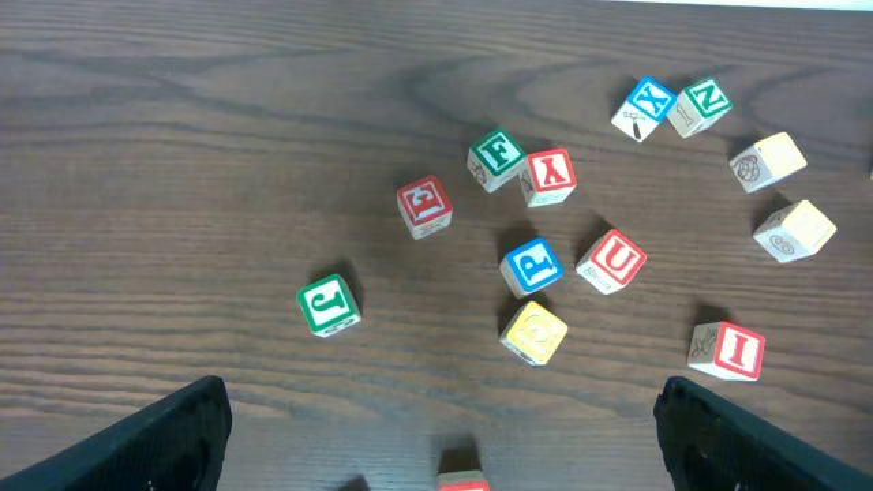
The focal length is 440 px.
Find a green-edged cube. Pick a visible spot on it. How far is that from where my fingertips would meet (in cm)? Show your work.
Where the fingertips would meet: pixel (435, 403), depth ≈ 9.5 cm
Green-edged cube: pixel (332, 313), depth ≈ 28.2 cm
Forward = object depth - fingertip depth = 28.2 - 9.5 = 18.7 cm
Right of the fingertips ≈ -6.8 cm
Down from the fingertips ≈ 0.9 cm
Straight-line distance = √(forward² + right² + down²) = √(18.7² + (-6.8)² + 0.9²) = 19.9 cm
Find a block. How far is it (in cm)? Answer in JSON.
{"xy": [726, 353], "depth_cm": 28.4}
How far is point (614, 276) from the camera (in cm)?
29.6
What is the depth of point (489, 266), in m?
0.325
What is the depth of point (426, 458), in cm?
28.9
